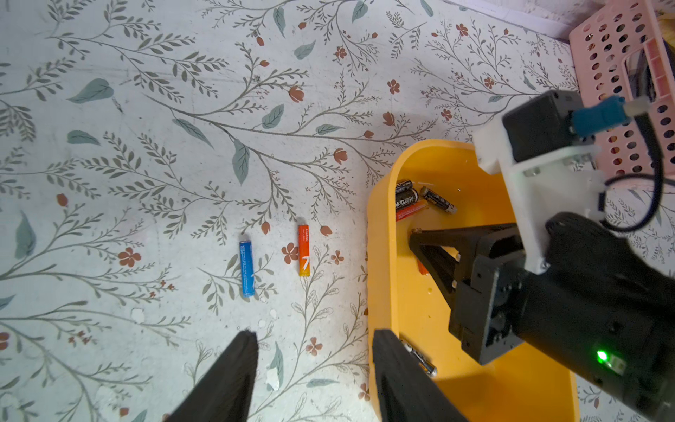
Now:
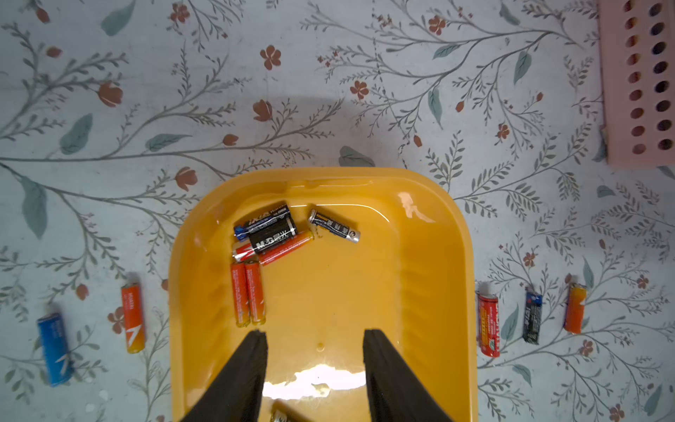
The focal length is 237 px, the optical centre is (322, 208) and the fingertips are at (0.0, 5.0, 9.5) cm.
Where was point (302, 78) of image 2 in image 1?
[412, 102]
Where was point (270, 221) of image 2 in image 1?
[401, 189]
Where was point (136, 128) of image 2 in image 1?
[310, 118]
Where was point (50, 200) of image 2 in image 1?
[251, 158]
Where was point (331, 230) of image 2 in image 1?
[437, 202]
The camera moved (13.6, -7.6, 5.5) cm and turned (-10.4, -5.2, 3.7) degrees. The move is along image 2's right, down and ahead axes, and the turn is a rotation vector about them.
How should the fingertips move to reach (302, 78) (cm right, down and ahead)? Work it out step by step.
In image 1: (412, 102)
Lens distortion: small
Corrected for the turn = (412, 102) rotated by (10.4, 5.2, -3.7) degrees = (440, 32)
Parallax in x = 440 − 302 = 138 px
Pixels from centre = 440 − 322 = 118 px
Depth = (focal length × move right − pixels from centre × move ahead) ÷ parallax = (237 × 13.6 − 118 × 5.5) ÷ 138 = (3223.2 − 649) ÷ 138 = 2574.2 ÷ 138 = 18.7 cm
Right of the camera ≈ -1.6 cm
Down from the camera ≈ -9.7 cm
Offset = (right, down, depth) − fingertips = (-1.6, -9.7, 18.7) − (0.0, 5.0, 9.5) = (-1.6, -14.7, 9.2) cm
Would closing now pinch that exact spot? no
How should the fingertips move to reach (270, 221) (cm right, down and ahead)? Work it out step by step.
In image 1: (401, 189)
Lens distortion: small
Corrected for the turn = (401, 189) rotated by (10.4, 5.2, -3.7) degrees = (426, 137)
Parallax in x = 426 − 270 = 156 px
Pixels from centre = 426 − 322 = 104 px
Depth = (focal length × move right − pixels from centre × move ahead) ÷ parallax = (237 × 13.6 − 104 × 5.5) ÷ 156 = (3223.2 − 572) ÷ 156 = 2651.2 ÷ 156 = 17.0 cm
Right of the camera = (x − centre x) × depth ÷ focal length = (270 − 322) × 17.0 ÷ 237 = -3.7 cm
Down from the camera = (y − centre y) × depth ÷ focal length = (221 − 208) × 17.0 ÷ 237 = 0.9 cm
Offset = (right, down, depth) − fingertips = (-3.7, 0.9, 17.0) − (0.0, 5.0, 9.5) = (-3.7, -4.1, 7.5) cm
Would closing now pinch that exact spot? no
